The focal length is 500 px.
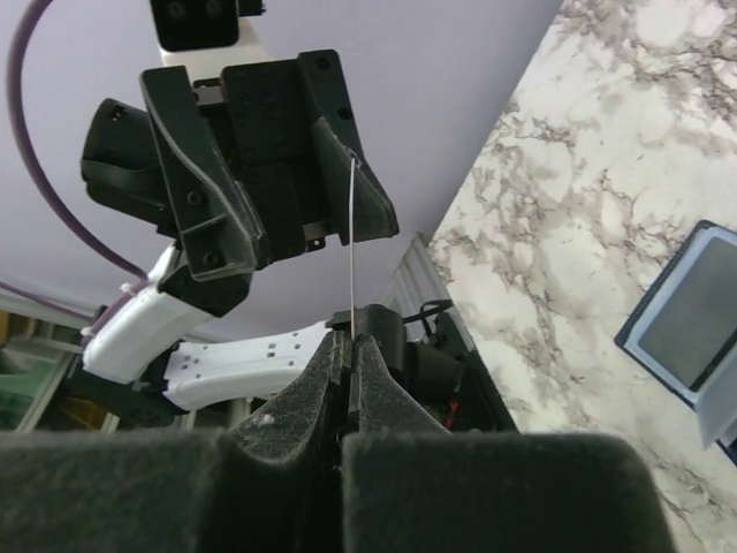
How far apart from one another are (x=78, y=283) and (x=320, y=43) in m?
0.49

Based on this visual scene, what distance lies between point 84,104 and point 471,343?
1.805ft

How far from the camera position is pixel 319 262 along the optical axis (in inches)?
30.91

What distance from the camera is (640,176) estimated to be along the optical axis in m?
0.40

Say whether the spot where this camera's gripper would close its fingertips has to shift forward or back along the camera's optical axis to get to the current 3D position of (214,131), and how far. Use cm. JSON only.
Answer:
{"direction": "forward", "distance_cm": 10.4}

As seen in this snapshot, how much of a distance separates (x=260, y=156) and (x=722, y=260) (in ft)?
0.92

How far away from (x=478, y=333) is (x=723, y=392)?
11.48 inches

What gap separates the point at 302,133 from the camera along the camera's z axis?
10.33 inches

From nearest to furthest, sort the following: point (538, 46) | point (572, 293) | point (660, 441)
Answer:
point (660, 441) → point (572, 293) → point (538, 46)

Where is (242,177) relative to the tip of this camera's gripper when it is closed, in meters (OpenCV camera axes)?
(-0.059, -0.069, 0.103)

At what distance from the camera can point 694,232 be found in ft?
1.08

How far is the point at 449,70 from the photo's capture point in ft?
2.16

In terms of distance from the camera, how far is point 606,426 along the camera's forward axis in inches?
14.07

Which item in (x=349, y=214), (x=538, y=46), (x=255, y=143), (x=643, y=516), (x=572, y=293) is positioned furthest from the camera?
(x=538, y=46)

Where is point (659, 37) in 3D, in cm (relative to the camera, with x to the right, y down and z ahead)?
(25.2, -20.7, 42.7)

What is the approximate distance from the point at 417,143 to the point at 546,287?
327mm

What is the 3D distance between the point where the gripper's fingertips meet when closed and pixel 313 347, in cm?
35.8

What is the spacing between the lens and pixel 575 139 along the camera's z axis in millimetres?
492

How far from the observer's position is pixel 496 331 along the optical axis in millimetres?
515

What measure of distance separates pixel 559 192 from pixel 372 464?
0.50 m

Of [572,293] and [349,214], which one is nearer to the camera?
[349,214]

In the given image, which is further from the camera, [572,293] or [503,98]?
[503,98]

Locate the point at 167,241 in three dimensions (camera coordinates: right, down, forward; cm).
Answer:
(-29.0, -5.1, 72.1)

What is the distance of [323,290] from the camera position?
81.4 cm

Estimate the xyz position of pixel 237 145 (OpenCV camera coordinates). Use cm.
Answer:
(-6.6, -6.6, 25.1)

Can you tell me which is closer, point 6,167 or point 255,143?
point 255,143

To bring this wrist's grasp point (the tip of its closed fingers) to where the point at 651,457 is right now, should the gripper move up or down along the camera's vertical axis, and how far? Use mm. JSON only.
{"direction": "down", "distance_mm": 98}
